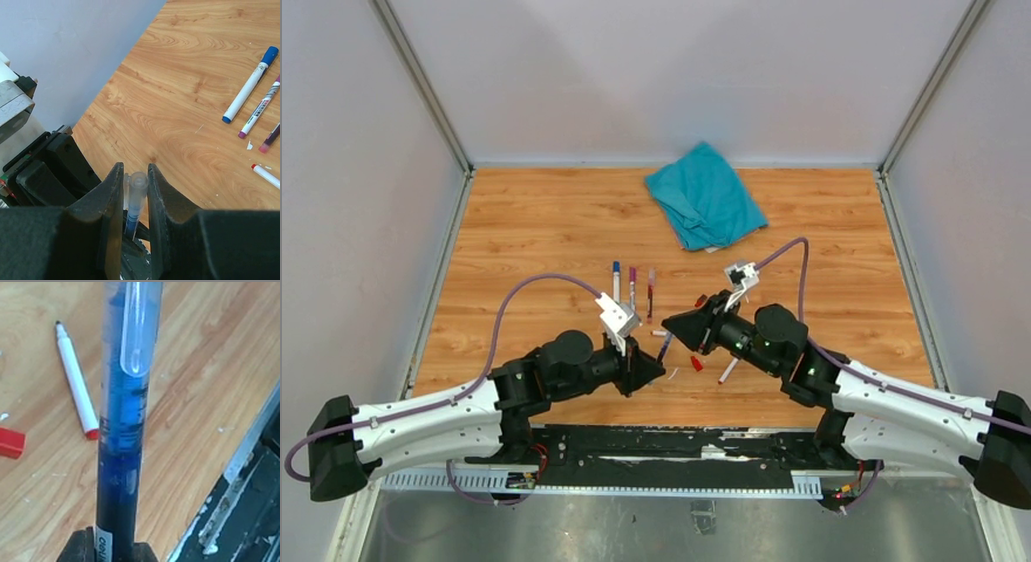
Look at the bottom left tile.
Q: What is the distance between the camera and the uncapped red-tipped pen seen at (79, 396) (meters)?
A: 0.328 m
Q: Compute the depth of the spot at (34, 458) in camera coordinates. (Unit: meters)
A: 0.304 m
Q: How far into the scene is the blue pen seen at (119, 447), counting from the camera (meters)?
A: 0.109 m
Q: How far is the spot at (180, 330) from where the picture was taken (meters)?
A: 0.407 m
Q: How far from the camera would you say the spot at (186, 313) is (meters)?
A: 0.418 m
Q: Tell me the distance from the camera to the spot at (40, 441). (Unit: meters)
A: 0.310 m
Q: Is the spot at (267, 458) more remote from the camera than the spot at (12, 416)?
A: yes
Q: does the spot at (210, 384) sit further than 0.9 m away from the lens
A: no
